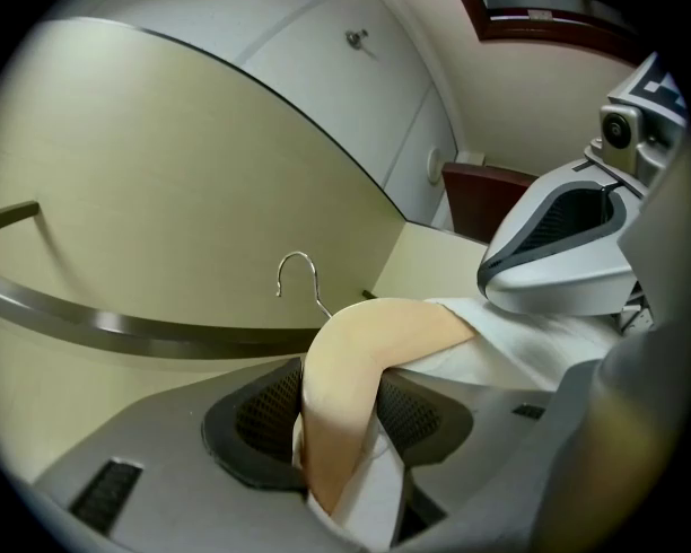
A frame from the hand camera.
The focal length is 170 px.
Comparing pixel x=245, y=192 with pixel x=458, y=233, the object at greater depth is pixel x=458, y=233.
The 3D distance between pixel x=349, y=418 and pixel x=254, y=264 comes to 11.3 in.
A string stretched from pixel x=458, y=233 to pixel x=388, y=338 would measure 31.7 in.
